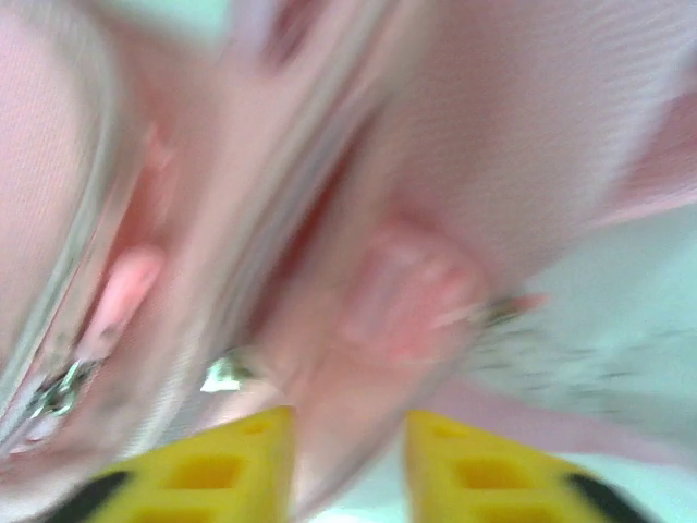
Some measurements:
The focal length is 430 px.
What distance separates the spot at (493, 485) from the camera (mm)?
Around 72 millimeters
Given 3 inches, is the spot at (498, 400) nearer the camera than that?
No
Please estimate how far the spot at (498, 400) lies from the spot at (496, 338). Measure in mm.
Around 27 millimeters
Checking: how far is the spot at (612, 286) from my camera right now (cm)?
Around 17 centimeters
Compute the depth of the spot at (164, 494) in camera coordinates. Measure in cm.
Around 6 centimeters
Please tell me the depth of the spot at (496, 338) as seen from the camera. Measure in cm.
Around 19 centimeters
